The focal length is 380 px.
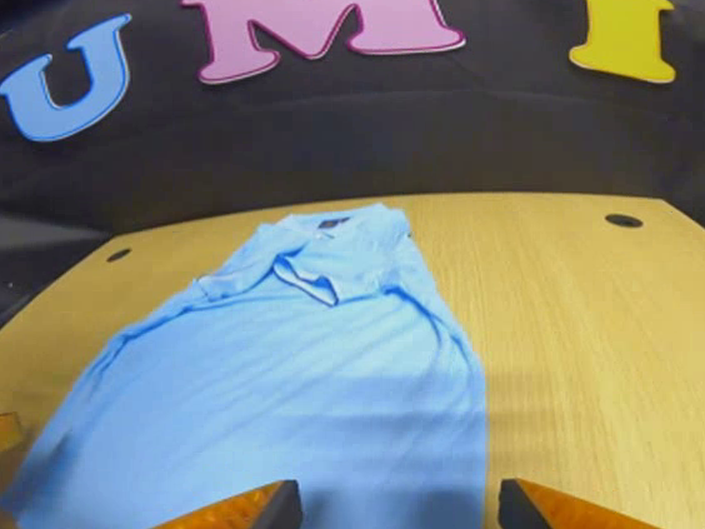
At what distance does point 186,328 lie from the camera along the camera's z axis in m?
0.37

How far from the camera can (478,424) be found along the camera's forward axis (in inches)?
8.48

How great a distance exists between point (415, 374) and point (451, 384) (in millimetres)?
29

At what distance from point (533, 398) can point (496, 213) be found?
1.247 ft

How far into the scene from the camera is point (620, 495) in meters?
0.14

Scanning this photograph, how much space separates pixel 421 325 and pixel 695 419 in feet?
0.83

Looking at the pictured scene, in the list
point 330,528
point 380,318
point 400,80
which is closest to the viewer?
point 330,528

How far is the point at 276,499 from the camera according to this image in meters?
0.11

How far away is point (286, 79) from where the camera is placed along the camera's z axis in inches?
19.36

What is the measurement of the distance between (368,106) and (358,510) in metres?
0.57

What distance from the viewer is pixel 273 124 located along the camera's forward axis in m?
0.57

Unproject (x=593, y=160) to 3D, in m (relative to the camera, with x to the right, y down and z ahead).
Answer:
(0.392, -0.234, 0.524)

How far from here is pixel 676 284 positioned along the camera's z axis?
1.036ft

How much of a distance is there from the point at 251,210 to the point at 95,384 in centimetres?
49.7

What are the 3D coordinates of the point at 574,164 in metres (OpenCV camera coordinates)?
(0.362, -0.222, 0.543)

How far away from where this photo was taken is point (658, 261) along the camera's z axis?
36.4 cm

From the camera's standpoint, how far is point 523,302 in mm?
337

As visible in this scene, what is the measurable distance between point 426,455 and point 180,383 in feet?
0.72

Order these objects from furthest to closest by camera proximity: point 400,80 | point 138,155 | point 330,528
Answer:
1. point 138,155
2. point 400,80
3. point 330,528

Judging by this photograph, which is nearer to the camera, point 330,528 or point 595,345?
point 330,528

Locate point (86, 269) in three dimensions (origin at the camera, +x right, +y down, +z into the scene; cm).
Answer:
(-62.2, -4.0, 70.7)

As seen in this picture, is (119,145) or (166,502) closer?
(166,502)

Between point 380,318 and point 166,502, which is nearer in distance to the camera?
point 166,502
